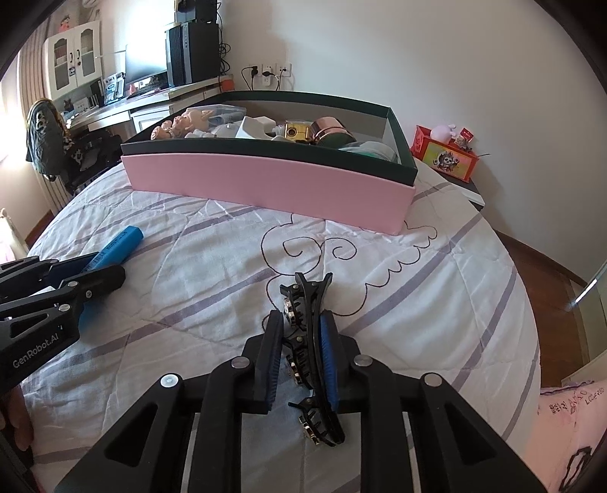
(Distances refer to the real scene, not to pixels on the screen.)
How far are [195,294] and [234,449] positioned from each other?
0.343 ft

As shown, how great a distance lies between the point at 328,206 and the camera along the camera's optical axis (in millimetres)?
172

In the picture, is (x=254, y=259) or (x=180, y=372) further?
(x=254, y=259)

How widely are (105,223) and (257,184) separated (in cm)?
15.9

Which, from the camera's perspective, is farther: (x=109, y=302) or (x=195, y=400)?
(x=109, y=302)

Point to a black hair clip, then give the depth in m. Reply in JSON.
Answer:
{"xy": [303, 303], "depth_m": 0.124}

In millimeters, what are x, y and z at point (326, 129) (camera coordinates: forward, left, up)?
(203, -26, 128)

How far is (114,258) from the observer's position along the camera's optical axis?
0.429 feet

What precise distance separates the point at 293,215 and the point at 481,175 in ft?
4.925

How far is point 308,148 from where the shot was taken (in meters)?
0.144

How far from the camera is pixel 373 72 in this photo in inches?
34.05

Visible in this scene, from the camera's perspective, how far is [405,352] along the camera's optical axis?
0.111 metres

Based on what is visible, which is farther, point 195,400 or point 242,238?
point 242,238

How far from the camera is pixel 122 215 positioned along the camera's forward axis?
0.584 ft

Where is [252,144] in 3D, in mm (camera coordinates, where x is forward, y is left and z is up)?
(150, 34, 82)

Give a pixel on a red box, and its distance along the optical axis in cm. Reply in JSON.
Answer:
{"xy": [447, 157], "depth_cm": 90.2}

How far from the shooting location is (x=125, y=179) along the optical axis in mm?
220

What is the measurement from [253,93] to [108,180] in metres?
0.260

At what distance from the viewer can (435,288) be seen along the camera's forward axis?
0.139 m
